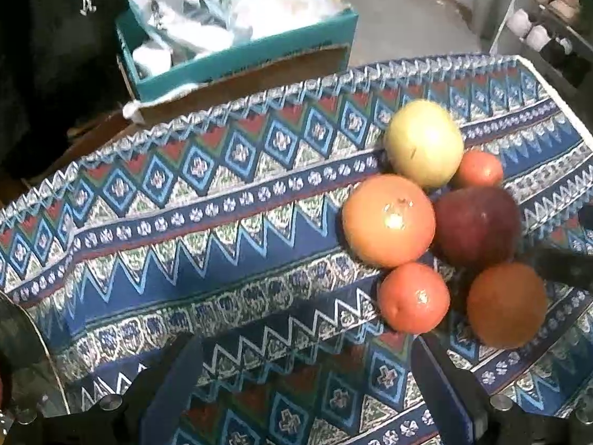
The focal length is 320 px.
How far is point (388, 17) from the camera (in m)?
1.04
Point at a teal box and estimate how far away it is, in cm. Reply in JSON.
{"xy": [334, 31], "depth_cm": 41.0}
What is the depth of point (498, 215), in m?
0.19
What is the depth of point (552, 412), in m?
0.17
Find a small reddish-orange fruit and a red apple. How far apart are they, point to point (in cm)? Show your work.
Small reddish-orange fruit: pixel (413, 297), depth: about 19.3 cm
Red apple: pixel (478, 221), depth: about 19.7 cm
Gap in the image plane: about 7.0 cm
Depth gap = 19.7 - 19.3 = 0.4 cm
Straight-line distance = sqrt(gap in the image plane^2 + depth gap^2) = sqrt(7.0^2 + 0.4^2) = 7.0 cm
